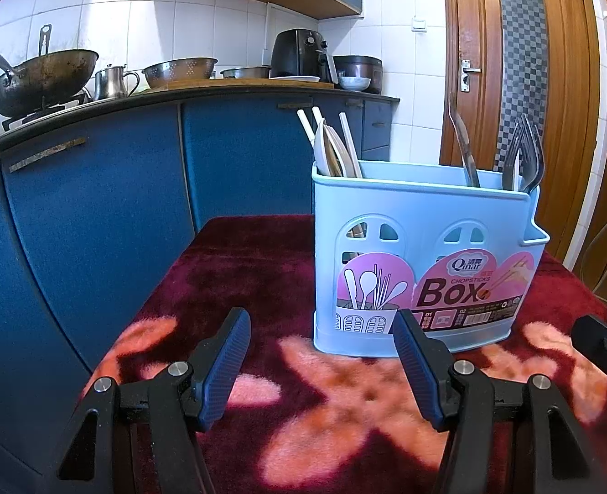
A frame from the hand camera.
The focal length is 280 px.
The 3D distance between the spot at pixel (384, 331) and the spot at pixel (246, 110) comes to 617 mm.
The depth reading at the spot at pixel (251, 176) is 714 mm.
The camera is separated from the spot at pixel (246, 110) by 621 mm.
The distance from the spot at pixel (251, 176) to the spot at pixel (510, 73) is 1355 mm.
